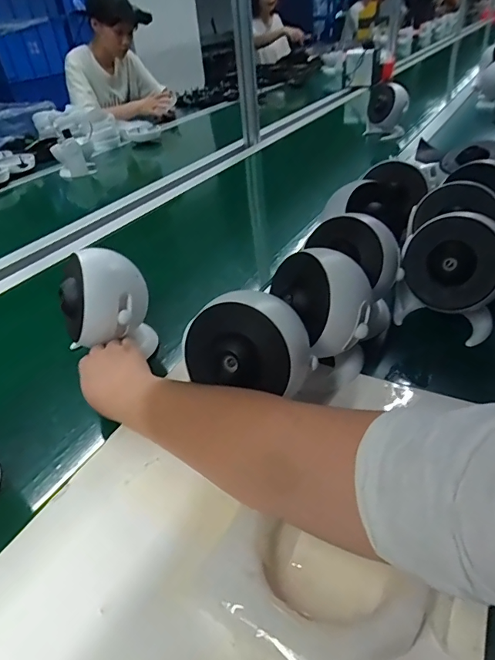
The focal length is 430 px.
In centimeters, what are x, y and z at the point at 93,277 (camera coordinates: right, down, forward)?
(-17.0, -5.8, 48.0)

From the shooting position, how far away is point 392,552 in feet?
0.75

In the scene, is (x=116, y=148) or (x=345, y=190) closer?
(x=345, y=190)

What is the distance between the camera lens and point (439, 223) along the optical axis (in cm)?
50.2

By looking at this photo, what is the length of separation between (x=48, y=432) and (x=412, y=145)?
1030mm

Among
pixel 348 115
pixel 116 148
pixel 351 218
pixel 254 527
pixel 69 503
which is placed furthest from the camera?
pixel 348 115

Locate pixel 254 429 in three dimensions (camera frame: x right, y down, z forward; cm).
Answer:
(0.5, 6.8, 29.6)

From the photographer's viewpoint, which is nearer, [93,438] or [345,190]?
[93,438]

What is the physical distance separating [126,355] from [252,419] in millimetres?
212

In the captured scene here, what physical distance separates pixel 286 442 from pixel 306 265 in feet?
0.71

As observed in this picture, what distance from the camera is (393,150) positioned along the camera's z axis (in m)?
1.29

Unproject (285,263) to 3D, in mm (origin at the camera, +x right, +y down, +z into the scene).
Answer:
(42, -74, 480)

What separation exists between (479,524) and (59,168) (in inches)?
52.96

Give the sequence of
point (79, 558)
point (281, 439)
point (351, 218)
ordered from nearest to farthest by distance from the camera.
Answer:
1. point (281, 439)
2. point (79, 558)
3. point (351, 218)

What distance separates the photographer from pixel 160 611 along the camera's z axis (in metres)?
0.31

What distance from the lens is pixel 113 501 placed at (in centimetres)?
38.9

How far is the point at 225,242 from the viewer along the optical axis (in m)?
1.85

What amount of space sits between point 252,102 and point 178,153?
674mm

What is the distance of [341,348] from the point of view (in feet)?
1.47

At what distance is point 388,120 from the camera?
1.26 metres

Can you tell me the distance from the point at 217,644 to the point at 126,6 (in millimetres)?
2213

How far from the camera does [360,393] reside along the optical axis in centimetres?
47.2

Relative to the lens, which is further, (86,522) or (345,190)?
(345,190)
